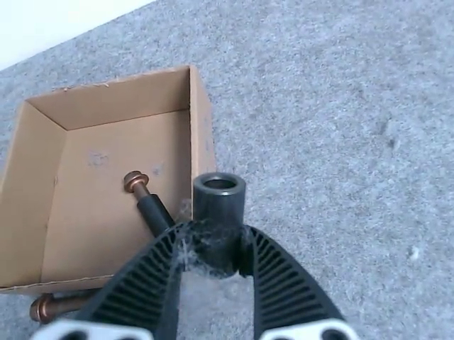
**Question:** If an object at the centre and the cardboard box at pixel 72,226 were listed from right to left, would the cardboard box at pixel 72,226 be listed before or after the centre object?
**Answer:** After.

**Question:** If the copper bolt at pixel 136,180 were knocked straight sideways toward the farther of the photo's left and right edges, which edge would it head for, left or right?
**Answer:** Right.

